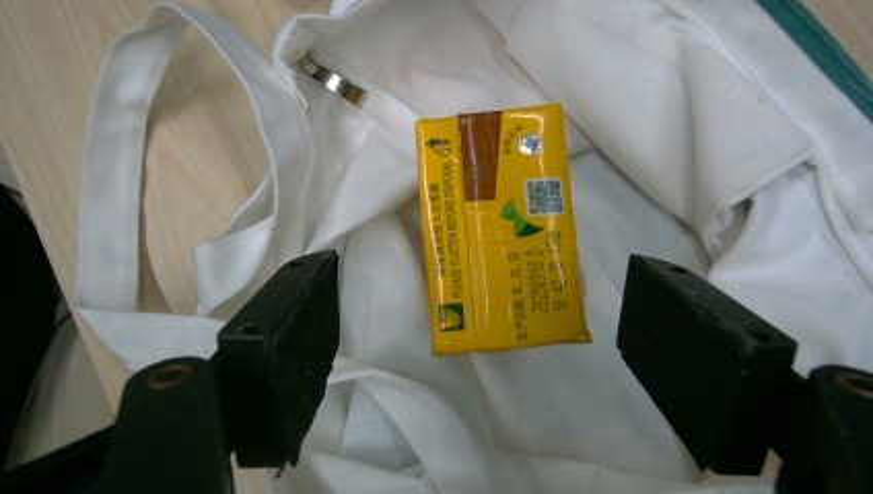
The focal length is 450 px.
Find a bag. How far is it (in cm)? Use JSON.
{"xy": [639, 101], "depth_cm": 20.3}
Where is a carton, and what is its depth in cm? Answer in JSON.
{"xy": [503, 225], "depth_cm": 11.4}
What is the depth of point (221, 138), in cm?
23.2
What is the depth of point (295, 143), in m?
0.172
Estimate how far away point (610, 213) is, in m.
0.228
